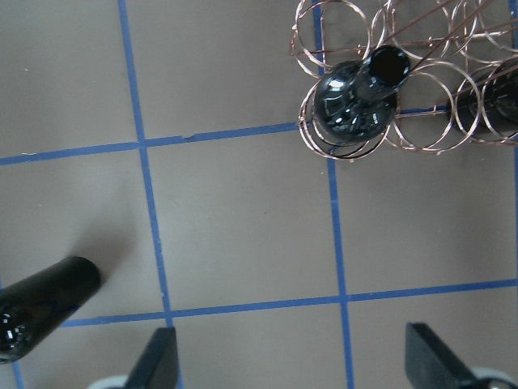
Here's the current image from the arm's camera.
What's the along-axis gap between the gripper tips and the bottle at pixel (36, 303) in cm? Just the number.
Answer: 22.5
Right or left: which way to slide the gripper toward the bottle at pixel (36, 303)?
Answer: left
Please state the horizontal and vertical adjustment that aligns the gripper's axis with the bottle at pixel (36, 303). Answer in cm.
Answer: left: 24.7; down: 7.7
